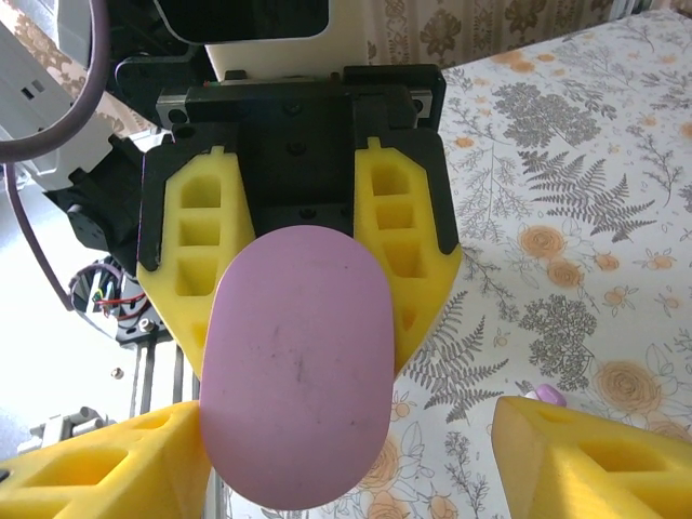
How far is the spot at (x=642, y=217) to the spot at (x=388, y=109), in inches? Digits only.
15.0
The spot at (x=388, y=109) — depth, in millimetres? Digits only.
128
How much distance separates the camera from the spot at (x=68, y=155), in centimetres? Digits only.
33.4
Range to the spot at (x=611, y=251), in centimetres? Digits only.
38.2
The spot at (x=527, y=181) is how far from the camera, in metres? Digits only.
0.458
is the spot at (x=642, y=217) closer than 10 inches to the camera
Nope
